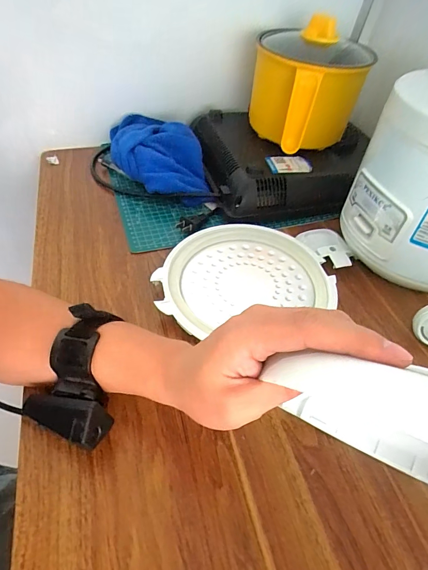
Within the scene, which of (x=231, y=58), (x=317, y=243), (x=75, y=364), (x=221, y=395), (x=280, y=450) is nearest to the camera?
(x=221, y=395)

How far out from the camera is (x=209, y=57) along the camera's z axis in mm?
514

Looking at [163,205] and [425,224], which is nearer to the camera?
[425,224]

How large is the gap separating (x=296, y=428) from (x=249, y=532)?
0.093 meters

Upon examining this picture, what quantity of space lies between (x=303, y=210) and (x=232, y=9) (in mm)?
268

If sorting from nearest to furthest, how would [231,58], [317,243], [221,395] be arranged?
1. [221,395]
2. [317,243]
3. [231,58]

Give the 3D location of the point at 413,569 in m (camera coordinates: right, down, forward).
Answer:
(0.147, 0.210, 0.262)

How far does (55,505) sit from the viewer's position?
271 millimetres

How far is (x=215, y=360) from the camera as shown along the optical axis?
0.212m

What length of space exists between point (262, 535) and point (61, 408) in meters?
0.182

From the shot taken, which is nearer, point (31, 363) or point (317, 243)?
point (31, 363)

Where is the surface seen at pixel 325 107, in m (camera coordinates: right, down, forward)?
(0.156, -0.250, 0.498)

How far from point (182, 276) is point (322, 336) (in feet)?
0.864

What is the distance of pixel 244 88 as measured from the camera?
63.7 centimetres

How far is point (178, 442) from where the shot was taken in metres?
0.308

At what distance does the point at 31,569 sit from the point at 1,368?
147 mm

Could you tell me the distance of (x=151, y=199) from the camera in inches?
20.70

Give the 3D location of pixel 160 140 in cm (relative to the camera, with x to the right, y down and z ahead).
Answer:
(-8.0, -21.7, 53.3)

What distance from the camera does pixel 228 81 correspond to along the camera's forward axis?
0.597 m

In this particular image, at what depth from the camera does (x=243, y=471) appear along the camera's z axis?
298 millimetres

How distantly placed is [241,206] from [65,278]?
9.84 inches

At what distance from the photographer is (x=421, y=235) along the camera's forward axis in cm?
38.1

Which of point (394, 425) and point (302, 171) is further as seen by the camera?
point (302, 171)
